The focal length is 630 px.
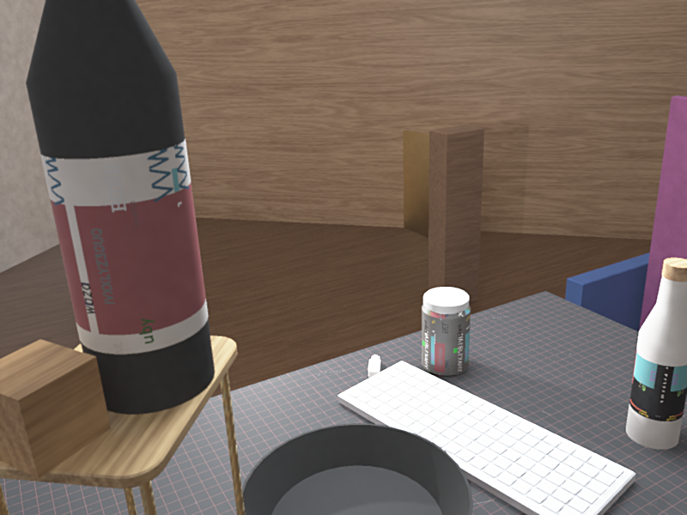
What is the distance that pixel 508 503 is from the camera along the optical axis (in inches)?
27.18

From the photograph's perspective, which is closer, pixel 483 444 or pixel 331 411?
pixel 483 444

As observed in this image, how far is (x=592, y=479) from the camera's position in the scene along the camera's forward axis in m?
0.70

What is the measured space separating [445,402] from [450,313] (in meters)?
0.13

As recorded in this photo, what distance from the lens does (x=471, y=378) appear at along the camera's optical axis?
93.2 centimetres

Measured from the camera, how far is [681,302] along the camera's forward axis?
0.71 meters

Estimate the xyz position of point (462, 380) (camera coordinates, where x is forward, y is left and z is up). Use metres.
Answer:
(0.929, -0.174, -0.181)

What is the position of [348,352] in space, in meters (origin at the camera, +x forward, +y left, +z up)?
(2.796, -0.021, -0.419)

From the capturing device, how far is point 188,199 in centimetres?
35.7

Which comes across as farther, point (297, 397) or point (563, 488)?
point (297, 397)

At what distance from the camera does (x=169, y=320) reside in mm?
357

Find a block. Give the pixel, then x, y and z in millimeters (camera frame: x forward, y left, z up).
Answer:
[48,406], at (318, 148, -75)

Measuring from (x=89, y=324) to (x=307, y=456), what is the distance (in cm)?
45.0

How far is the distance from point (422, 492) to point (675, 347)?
0.33 meters

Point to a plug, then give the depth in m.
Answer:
[374,366], 0.949 m

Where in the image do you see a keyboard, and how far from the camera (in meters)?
(492, 444), 0.768 meters

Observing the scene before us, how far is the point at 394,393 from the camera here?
2.866 ft

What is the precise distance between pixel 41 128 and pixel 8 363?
0.411 ft

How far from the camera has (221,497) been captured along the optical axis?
721 mm

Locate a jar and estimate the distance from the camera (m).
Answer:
(446,331), 0.907 m

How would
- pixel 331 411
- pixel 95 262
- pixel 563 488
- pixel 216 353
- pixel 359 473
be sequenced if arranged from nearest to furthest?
pixel 95 262 < pixel 216 353 < pixel 563 488 < pixel 359 473 < pixel 331 411
